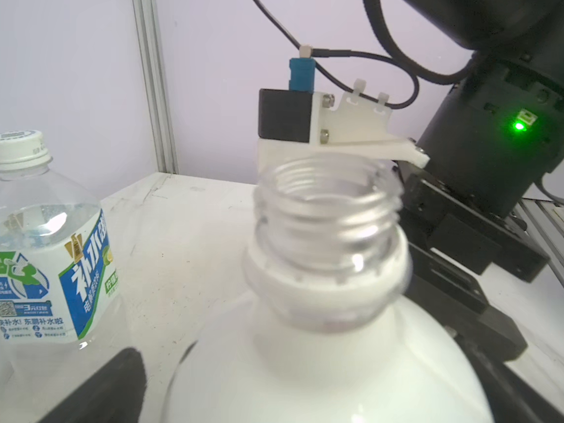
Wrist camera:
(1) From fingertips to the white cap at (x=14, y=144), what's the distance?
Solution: About 8.6 in.
